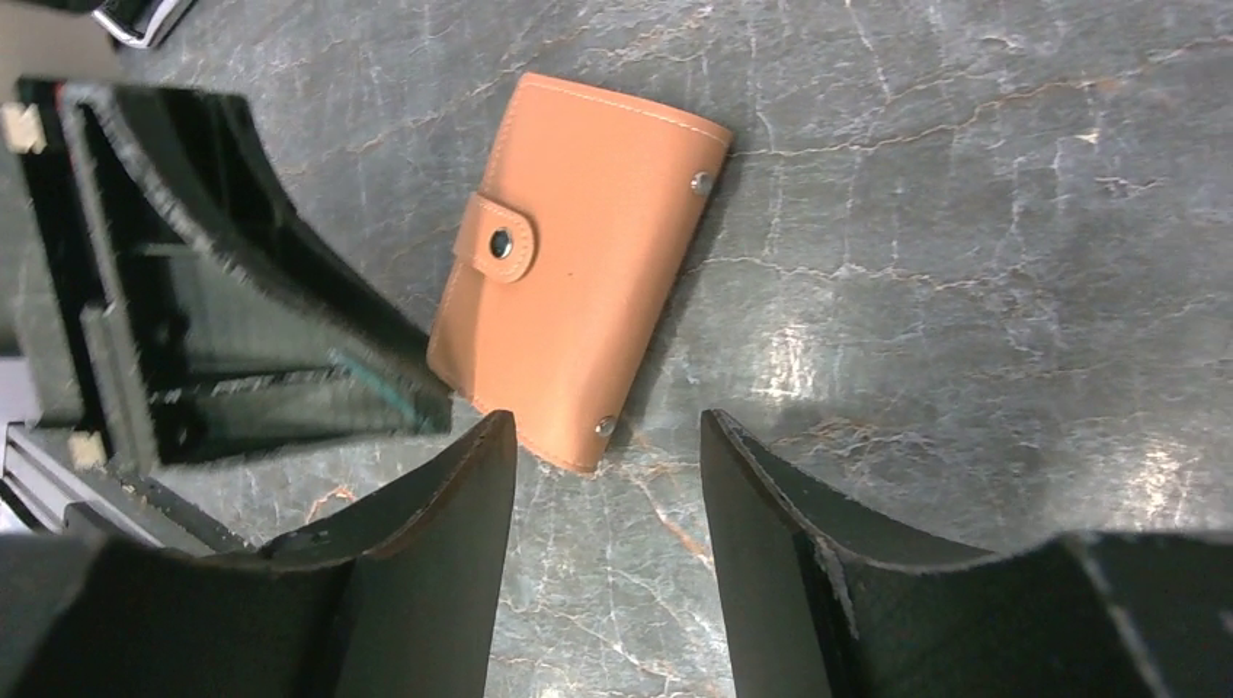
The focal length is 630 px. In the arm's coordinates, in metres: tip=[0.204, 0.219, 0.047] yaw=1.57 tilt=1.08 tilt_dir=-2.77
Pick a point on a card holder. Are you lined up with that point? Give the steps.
Card holder: at (582, 262)
Where the gripper would land if lowered straight down: (685, 419)
Gap right in the image ≈ -0.020 m
Gap up in the image ≈ 0.045 m
Image right, in the arm's axes = (cos(yaw), sin(yaw)) = (cos(1.57), sin(1.57)) = (0.001, 1.000)
Image up, in the arm's axes = (-sin(yaw), cos(yaw)) = (-1.000, 0.001)
Move = gap right * image right + gap up * image up = -0.020 * (0.001, 1.000) + 0.045 * (-1.000, 0.001) = (-0.045, -0.020) m
Goal = tip + move = (0.204, 0.219) + (-0.045, -0.020) = (0.159, 0.199) m
Distance to move = sqrt((-0.045)^2 + (-0.020)^2) = 0.049 m
Lined up (within 0.02 m)? 0.049 >= 0.02, so no
